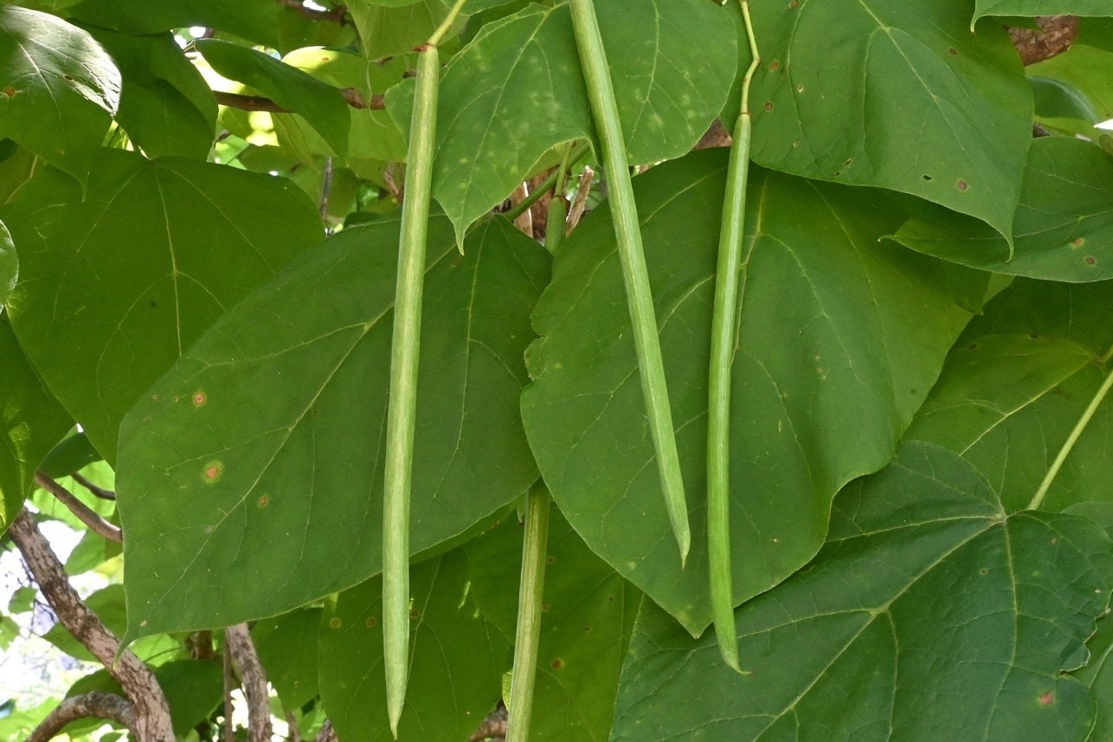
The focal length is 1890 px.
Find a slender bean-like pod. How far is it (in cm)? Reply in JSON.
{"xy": [408, 379], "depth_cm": 76.7}
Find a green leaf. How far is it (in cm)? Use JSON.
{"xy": [874, 669], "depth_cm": 81.4}
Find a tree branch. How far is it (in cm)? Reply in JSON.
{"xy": [254, 722], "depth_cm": 146.7}
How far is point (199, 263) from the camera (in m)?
1.081
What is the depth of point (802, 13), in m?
0.910
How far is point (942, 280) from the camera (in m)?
0.906
